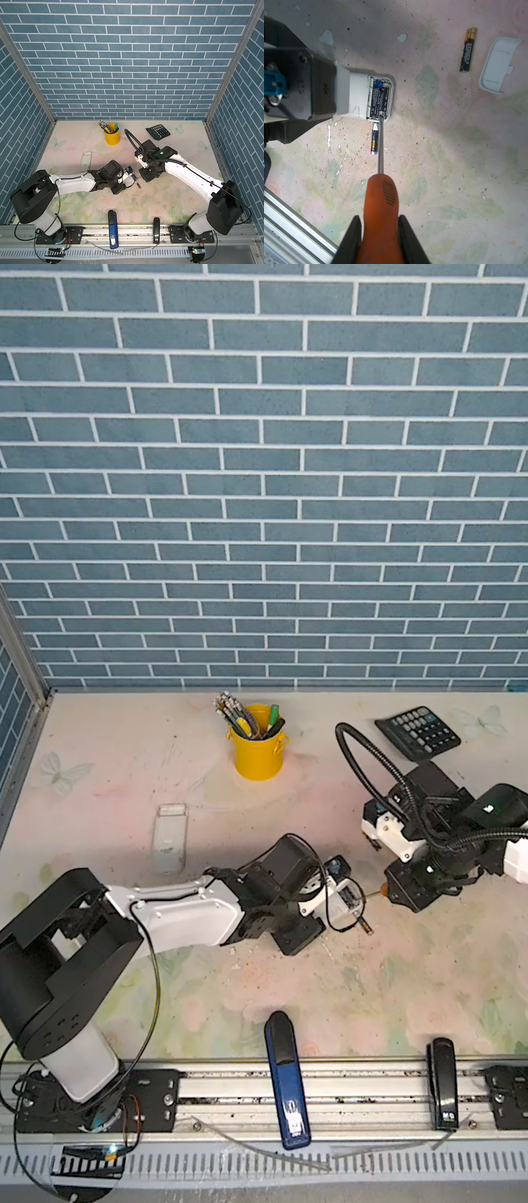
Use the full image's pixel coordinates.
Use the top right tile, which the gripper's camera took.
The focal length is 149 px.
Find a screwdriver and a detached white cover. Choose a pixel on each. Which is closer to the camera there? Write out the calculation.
Screwdriver: pixel (382, 194), depth ≈ 8.7 cm
Detached white cover: pixel (497, 65), depth ≈ 17.8 cm
Depths: 8.7 < 17.8
Answer: screwdriver
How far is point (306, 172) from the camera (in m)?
0.243
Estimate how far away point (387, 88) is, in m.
0.199
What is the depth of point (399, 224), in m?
0.084
